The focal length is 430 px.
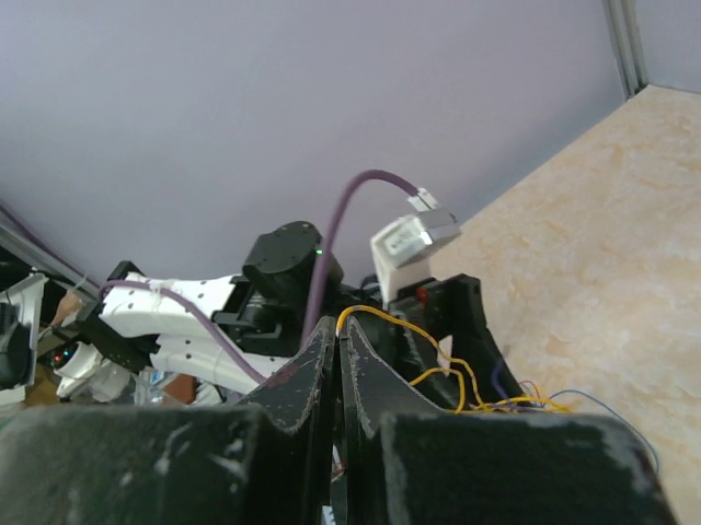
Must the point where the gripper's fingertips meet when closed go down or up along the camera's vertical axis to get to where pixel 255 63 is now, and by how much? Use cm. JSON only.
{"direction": "up", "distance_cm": 32.3}

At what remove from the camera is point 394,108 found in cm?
73.1

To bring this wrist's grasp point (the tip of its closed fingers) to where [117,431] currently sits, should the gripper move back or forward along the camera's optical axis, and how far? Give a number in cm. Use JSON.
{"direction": "back", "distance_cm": 11.7}

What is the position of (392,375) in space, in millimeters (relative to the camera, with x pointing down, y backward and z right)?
(24, -93, 9)

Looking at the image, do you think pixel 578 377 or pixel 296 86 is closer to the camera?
pixel 578 377

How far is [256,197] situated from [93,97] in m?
0.276

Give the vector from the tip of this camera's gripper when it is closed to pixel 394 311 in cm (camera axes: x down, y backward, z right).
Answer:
(1.2, -15.7, 3.5)

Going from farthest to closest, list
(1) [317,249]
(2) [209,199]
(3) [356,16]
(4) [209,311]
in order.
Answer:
(2) [209,199]
(3) [356,16]
(4) [209,311]
(1) [317,249]

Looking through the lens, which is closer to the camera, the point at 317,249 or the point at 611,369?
the point at 317,249

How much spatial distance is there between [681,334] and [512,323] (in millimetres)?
199

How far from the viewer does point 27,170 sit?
63.1 cm

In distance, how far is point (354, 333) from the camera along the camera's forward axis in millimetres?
124

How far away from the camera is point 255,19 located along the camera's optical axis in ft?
1.991

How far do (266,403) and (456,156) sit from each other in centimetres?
79.7

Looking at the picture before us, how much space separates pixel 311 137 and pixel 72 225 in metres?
0.415

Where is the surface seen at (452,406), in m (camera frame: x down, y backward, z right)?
(0.090, -0.276, 0.066)

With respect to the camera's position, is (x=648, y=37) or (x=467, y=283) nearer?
(x=467, y=283)

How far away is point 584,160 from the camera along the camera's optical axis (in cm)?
74.9

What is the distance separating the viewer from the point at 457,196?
0.855 m

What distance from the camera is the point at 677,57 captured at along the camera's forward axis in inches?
27.88

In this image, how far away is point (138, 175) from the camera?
0.676 metres

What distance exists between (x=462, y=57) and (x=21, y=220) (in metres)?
0.759

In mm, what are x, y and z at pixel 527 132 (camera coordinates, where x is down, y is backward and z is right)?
(-257, -821, 341)

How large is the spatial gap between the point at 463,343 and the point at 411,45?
53.7 cm

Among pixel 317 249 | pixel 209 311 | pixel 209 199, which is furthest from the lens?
pixel 209 199

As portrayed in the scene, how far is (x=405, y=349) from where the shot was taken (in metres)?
0.291

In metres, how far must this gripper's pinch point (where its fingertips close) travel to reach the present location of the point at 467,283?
0.214
